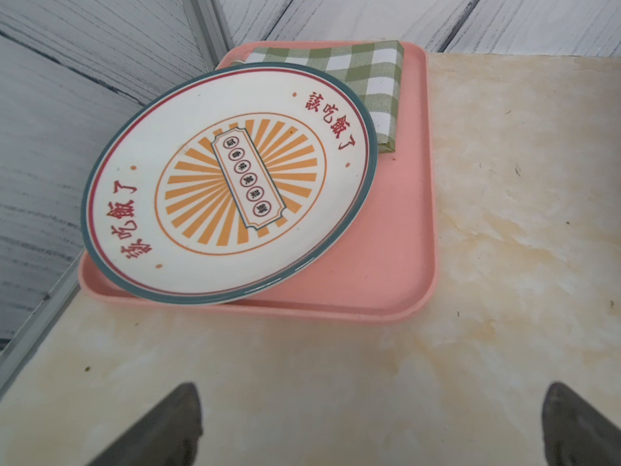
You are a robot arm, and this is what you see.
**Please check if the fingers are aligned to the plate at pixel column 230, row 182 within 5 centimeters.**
no

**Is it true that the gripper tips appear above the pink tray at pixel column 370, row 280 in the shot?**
No.

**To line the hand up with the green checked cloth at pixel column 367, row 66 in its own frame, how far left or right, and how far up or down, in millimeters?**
Move 9 millimeters right and 41 millimeters up.

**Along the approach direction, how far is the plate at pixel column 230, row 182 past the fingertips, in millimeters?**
Roughly 164 millimeters.

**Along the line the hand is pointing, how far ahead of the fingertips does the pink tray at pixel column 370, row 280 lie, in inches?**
About 4.0 inches along the axis.

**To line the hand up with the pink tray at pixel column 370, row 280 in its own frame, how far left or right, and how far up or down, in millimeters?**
It's 7 millimeters right and 48 millimeters down in the gripper's frame.

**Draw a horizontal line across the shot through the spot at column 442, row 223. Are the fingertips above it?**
No.

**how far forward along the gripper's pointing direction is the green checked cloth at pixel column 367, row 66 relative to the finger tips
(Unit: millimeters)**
287 millimeters forward.

